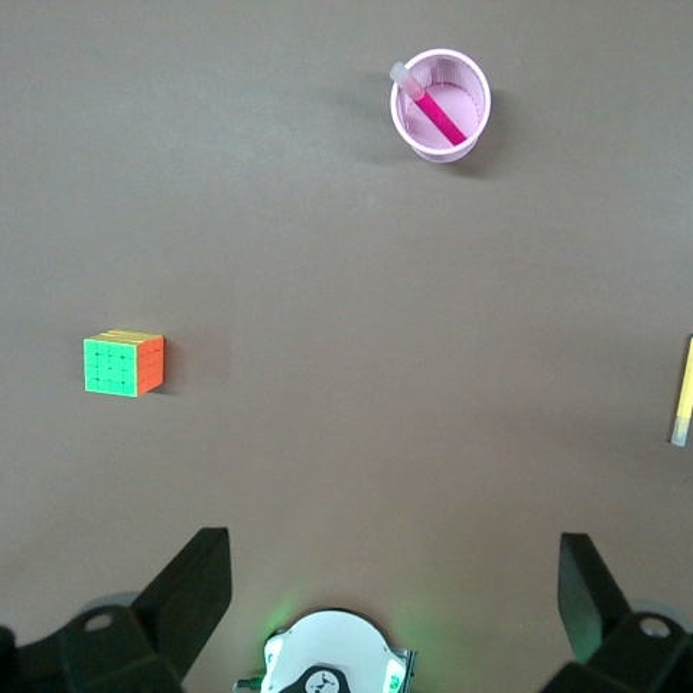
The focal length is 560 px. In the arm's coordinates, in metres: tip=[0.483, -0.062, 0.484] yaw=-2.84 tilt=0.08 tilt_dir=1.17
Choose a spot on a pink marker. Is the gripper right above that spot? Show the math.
Pink marker: at (412, 87)
Spot straight below the gripper: (444, 342)
Error right in the picture ~ -0.023 m
Error up in the picture ~ 0.244 m
Picture right, in the arm's axes = (cos(yaw), sin(yaw)) = (cos(-2.84), sin(-2.84)) = (-0.955, -0.297)
Picture up, in the arm's axes = (-sin(yaw), cos(yaw)) = (0.297, -0.955)
Move = error right * picture right + error up * picture up = -0.023 * (-0.955, -0.297) + 0.244 * (0.297, -0.955) = (0.094, -0.226) m
Target = tip + move = (0.483, -0.062) + (0.094, -0.226) = (0.577, -0.288) m
Distance to move = sqrt(0.094**2 + (-0.226)**2) = 0.245 m
Lined up (within 0.02 m)? 0.245 >= 0.02, so no
